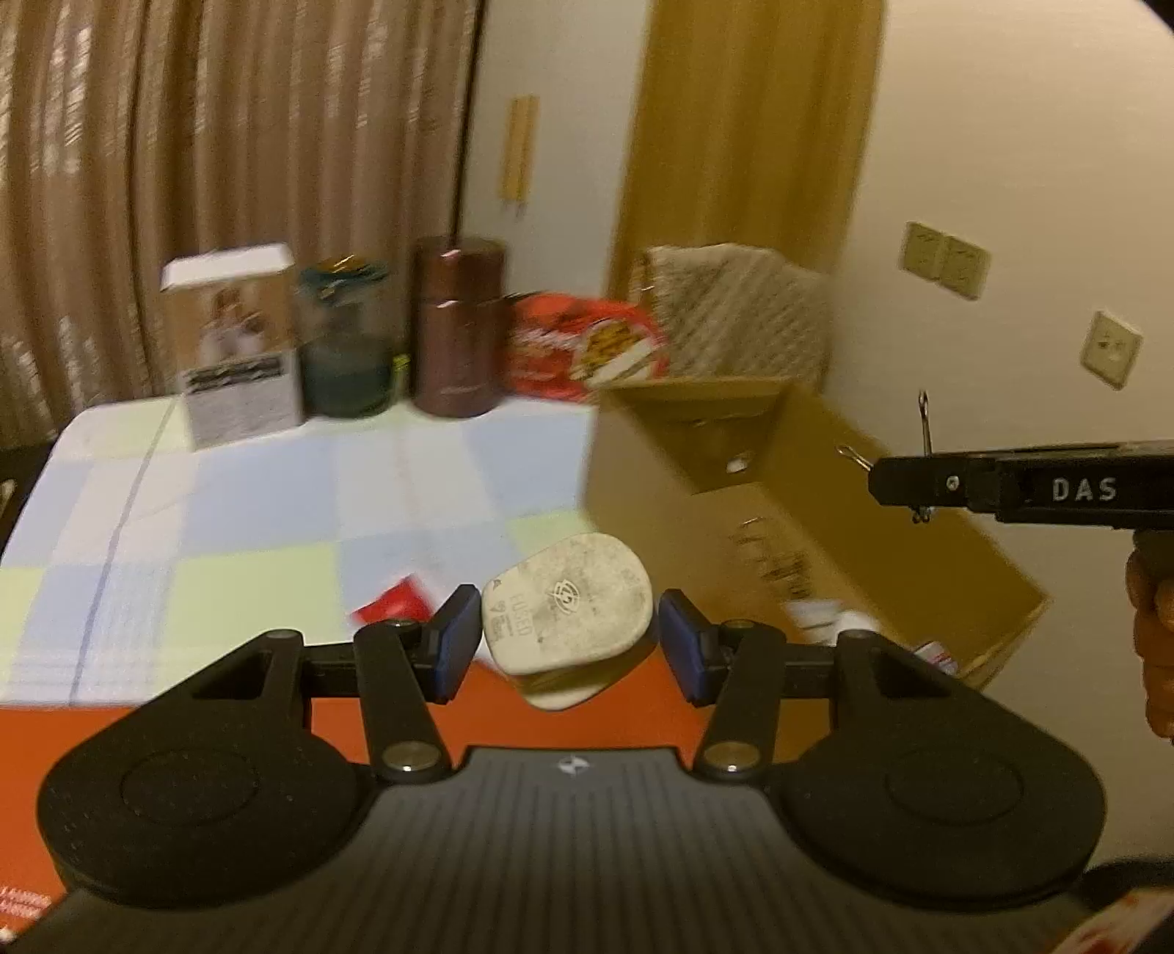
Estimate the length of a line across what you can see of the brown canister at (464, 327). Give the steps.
Physical size ≈ 11.1 cm
Edges: (409, 325), (508, 329)
Apparent size = √((508 - 409)² + (329 - 325)²) = 99 px
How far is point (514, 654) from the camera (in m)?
0.141
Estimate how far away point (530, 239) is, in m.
0.969
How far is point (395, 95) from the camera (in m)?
1.103
